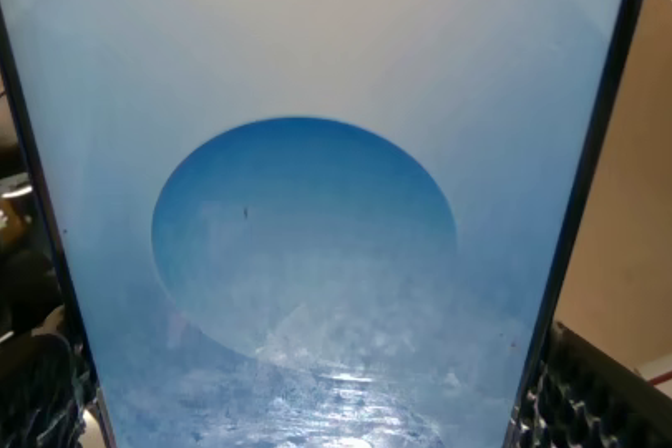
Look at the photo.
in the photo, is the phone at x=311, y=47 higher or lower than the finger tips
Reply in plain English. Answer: In the photo, the phone at x=311, y=47 appears higher than the finger tips.
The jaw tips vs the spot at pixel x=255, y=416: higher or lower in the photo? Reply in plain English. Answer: The jaw tips are higher in the photo.
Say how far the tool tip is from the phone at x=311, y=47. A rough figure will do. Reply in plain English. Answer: Straight-line range from the fingertips to the phone at x=311, y=47: 5 centimeters.
